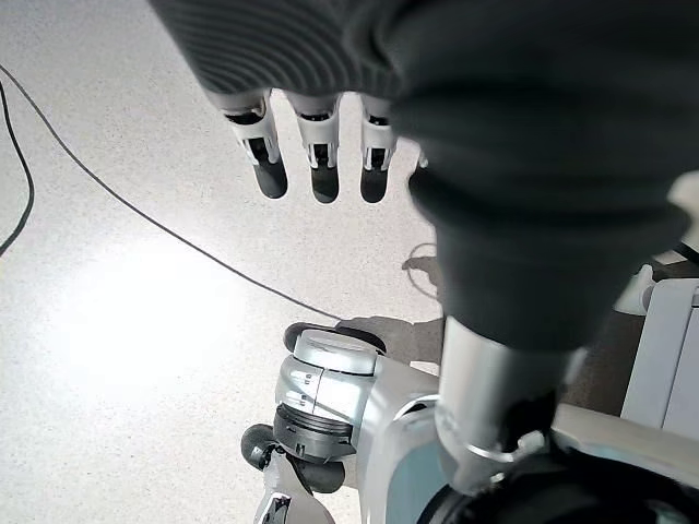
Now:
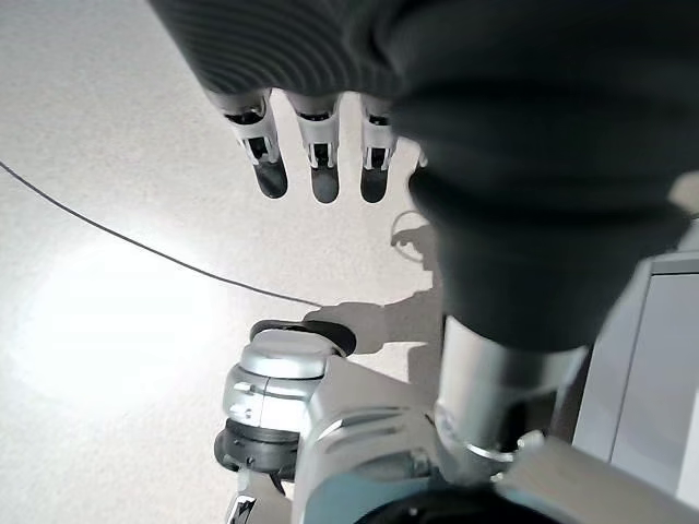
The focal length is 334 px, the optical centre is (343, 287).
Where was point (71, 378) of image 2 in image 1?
[115, 362]
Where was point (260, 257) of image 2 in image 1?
[300, 262]
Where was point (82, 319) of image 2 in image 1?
[132, 307]
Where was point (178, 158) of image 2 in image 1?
[235, 166]
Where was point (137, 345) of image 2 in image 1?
[178, 336]
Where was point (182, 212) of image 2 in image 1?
[234, 215]
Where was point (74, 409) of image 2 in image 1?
[114, 393]
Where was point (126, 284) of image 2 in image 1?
[175, 277]
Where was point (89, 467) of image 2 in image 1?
[120, 451]
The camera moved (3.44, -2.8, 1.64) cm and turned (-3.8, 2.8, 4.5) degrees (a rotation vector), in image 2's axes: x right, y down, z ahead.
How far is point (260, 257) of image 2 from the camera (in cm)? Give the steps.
In image 1: (300, 262)
Lens distortion: small
Corrected for the turn = (300, 262) rotated by (3.8, -2.8, -4.5) degrees = (280, 243)
Shift in x = 280 - 260 = 20 px
Pixels from centre = 280 - 343 = -63 px
Depth = (focal length × move right - pixels from centre × move ahead) / shift = (334 × 3.44 - (-63) × 1.64) / 20 = (1148.96 - (-103.32)) / 20 = 1252.28 / 20 = 62.6 cm
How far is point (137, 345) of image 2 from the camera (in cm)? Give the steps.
In image 1: (178, 336)
Lens distortion: small
Corrected for the turn = (178, 336) rotated by (3.8, -2.8, -4.5) degrees = (162, 328)
Shift in x = 162 - 137 = 25 px
Pixels from centre = 162 - 343 = -181 px
Depth = (focal length × move right - pixels from centre × move ahead) / shift = (334 × 3.44 - (-181) × 1.64) / 25 = (1148.96 - (-296.84)) / 25 = 1445.8 / 25 = 57.8 cm
